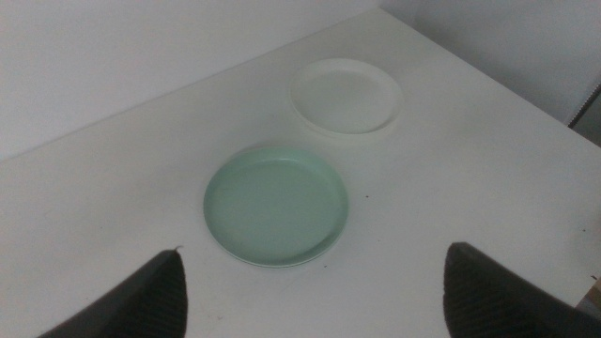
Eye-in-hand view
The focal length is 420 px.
The mint green bowl at 276,200: left or right of the hand? Answer in JSON. -> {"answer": "left"}
how far ahead of the gripper tips is the mint green bowl at 276,200 along its axis
(in centimeters) Answer in JSON. -> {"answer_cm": 40.8}
